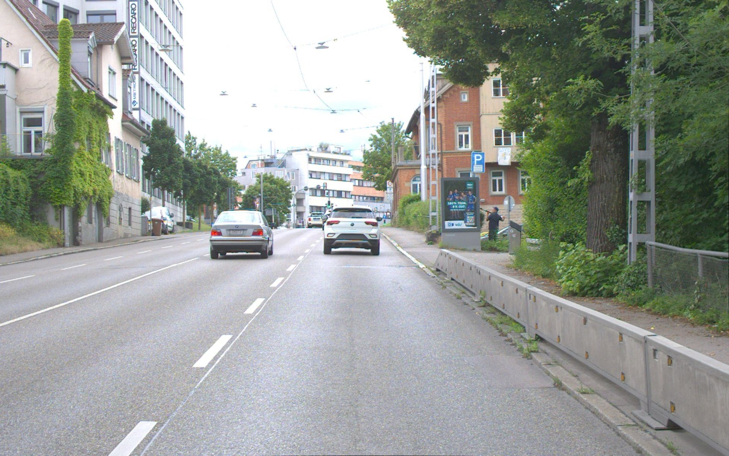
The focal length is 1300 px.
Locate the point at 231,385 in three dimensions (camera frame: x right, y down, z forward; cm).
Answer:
(-110, 135, 1093)

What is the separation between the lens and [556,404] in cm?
1010

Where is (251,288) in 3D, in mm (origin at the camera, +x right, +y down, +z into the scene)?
(-1977, 1164, 23324)

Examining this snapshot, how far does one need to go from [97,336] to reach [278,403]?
5424 mm

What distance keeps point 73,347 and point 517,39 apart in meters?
12.1

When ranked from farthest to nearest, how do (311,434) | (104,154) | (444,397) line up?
(104,154) > (444,397) > (311,434)

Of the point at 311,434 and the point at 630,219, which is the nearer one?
the point at 311,434

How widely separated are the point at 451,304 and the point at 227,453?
12.6 m

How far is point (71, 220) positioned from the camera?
176ft

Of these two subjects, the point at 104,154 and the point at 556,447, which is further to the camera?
the point at 104,154

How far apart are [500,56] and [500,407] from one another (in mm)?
14313

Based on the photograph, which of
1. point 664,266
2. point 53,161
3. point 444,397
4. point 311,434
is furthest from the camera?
point 53,161

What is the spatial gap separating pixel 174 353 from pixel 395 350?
234cm

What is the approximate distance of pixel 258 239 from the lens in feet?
117

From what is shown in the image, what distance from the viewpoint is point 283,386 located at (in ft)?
36.2

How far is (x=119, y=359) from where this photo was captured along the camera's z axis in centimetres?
1264

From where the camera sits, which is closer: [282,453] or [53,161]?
[282,453]

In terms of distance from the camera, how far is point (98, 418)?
30.7ft

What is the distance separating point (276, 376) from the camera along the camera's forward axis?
1166 cm

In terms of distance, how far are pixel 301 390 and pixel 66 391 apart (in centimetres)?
191

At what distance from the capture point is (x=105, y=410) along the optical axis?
31.5 feet

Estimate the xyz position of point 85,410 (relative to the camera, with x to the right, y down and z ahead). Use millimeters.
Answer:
(-2030, 1363, 9559)

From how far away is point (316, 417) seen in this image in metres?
9.40
